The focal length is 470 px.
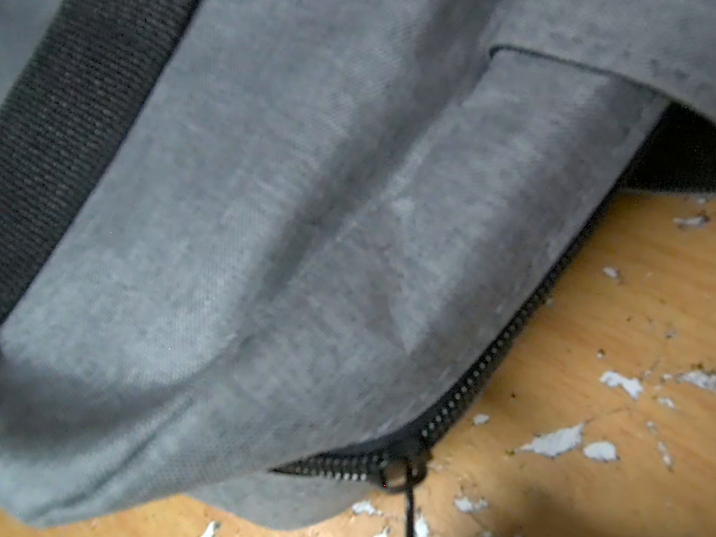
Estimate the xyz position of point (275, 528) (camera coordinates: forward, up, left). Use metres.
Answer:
(0.134, -0.071, 0.024)

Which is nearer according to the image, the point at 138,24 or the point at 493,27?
the point at 493,27

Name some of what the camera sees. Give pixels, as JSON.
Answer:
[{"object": "thin black pull cord", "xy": [408, 519]}, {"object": "zip slider", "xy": [404, 465]}]

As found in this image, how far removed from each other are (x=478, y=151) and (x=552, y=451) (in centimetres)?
6.8

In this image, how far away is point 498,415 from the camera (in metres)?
0.11

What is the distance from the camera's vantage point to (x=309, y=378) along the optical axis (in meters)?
0.07

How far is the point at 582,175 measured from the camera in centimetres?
7.8

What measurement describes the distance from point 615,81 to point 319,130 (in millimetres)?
50

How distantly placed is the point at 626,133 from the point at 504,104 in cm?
2.1

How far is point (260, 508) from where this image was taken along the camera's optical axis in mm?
134

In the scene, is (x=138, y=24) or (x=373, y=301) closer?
(x=373, y=301)

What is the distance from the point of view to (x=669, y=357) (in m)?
0.10

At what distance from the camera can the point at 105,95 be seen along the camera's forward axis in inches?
4.25

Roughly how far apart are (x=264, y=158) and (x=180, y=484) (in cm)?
5.5

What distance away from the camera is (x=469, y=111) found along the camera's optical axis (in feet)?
0.28

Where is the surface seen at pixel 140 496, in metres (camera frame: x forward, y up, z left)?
(0.077, -0.035, 0.036)

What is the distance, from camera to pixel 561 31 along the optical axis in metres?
0.08
